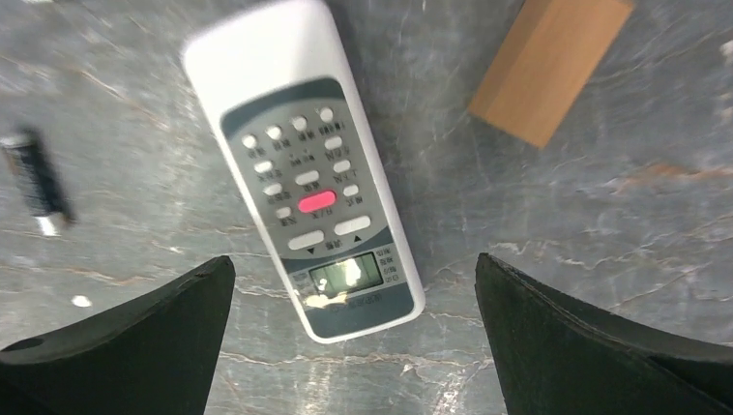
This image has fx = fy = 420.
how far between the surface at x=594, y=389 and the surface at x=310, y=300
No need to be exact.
116 mm
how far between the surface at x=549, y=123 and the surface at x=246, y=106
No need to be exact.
104 mm
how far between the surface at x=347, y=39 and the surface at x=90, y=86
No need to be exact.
99 mm
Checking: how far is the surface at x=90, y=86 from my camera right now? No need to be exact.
156 mm
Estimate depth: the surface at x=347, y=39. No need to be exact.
153 mm
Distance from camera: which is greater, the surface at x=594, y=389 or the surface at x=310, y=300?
the surface at x=310, y=300
